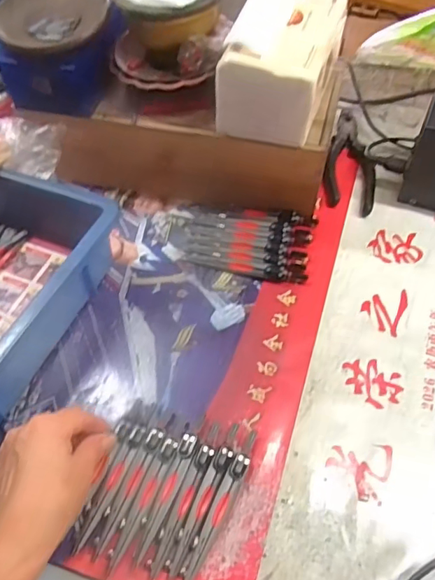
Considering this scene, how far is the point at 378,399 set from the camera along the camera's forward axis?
17.46 inches

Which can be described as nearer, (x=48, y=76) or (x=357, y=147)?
(x=48, y=76)

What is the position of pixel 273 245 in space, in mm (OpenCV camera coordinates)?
(59, -46, 537)

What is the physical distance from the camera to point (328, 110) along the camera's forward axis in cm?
52.2

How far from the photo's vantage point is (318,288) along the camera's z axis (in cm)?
51.4

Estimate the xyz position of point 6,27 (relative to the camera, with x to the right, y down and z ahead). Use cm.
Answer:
(-20.3, -25.2, 49.1)

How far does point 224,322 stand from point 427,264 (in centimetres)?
22.0

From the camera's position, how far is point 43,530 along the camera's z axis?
308mm

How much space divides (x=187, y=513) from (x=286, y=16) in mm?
433

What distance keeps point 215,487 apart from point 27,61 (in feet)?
1.418

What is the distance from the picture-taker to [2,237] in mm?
558

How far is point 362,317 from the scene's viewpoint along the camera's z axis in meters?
0.493

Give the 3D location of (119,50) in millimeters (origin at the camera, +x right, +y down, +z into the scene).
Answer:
(-103, -250, 538)

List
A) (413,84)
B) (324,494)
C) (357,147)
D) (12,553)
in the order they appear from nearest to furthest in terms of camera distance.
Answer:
(12,553) → (324,494) → (357,147) → (413,84)

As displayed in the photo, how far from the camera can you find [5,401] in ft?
1.389

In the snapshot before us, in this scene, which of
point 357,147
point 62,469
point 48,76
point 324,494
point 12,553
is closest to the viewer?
point 12,553

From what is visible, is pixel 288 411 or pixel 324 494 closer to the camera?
pixel 324 494

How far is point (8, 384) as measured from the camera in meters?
0.408

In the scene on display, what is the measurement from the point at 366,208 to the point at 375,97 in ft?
0.697

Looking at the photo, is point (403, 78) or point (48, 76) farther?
point (403, 78)

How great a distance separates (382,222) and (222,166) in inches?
7.39

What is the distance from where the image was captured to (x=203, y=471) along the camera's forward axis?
1.303 ft

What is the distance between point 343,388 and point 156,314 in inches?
7.57
